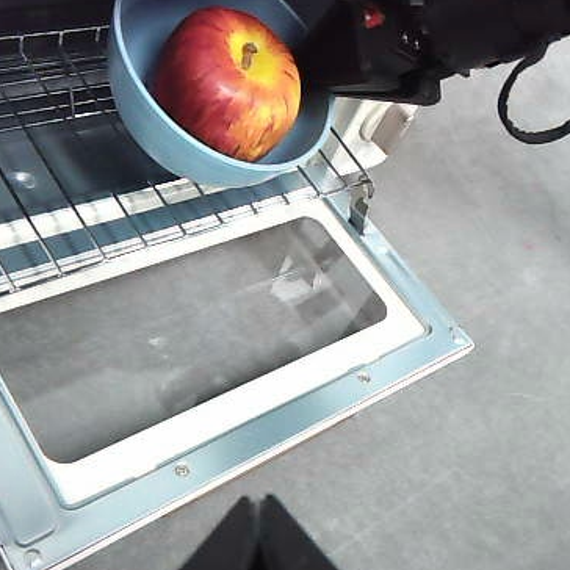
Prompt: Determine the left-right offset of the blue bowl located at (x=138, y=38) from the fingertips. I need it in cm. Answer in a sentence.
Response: For the fingers to line up with the blue bowl located at (x=138, y=38), the hand should shift 6.1 centimetres to the left.

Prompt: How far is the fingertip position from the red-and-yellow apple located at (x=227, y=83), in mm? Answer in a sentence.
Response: The gap between the jaw tips and the red-and-yellow apple located at (x=227, y=83) is about 270 millimetres.

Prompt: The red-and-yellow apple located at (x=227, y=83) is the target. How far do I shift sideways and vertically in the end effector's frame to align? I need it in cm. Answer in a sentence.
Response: The sideways and vertical offset from the gripper's axis to the red-and-yellow apple located at (x=227, y=83) is 1.6 centimetres to the left and 6.8 centimetres up.

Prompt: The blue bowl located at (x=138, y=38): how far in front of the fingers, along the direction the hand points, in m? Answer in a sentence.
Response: The approach depth from the fingertips to the blue bowl located at (x=138, y=38) is about 0.281 metres.

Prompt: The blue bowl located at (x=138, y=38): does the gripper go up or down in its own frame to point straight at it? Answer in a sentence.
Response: For pointing at the blue bowl located at (x=138, y=38), the required vertical shift in the gripper's frame is up.

